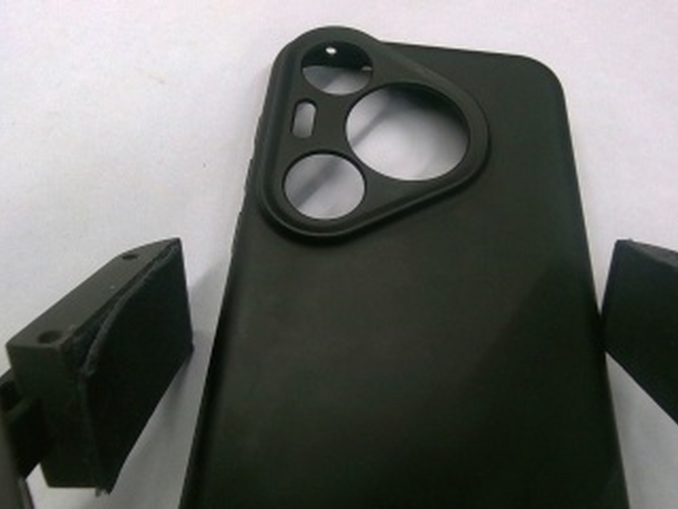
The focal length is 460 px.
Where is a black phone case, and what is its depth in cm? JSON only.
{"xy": [405, 387], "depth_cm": 8.7}
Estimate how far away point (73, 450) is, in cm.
6.2
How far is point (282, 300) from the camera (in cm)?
9.3
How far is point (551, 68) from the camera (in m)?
0.14
